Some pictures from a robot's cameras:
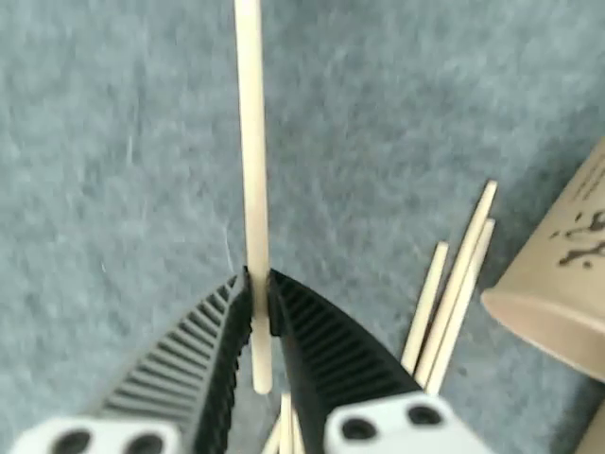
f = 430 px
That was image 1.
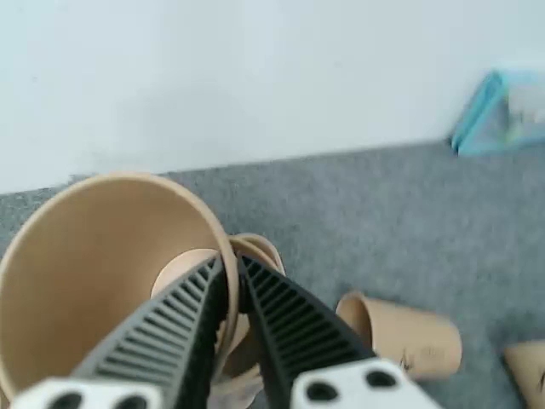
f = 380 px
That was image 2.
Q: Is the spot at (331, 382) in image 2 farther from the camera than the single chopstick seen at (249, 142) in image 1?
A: No
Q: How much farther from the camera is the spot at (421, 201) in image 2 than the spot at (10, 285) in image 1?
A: 25.0 centimetres
